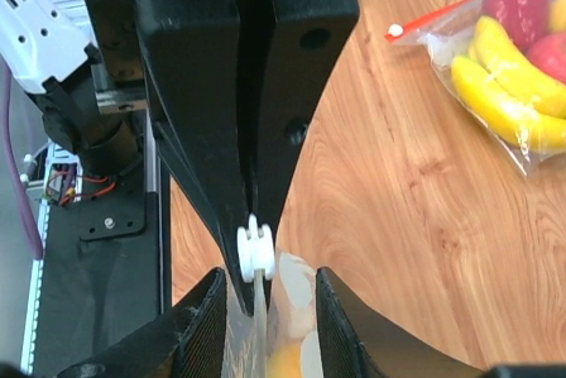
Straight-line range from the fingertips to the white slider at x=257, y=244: 16 mm.
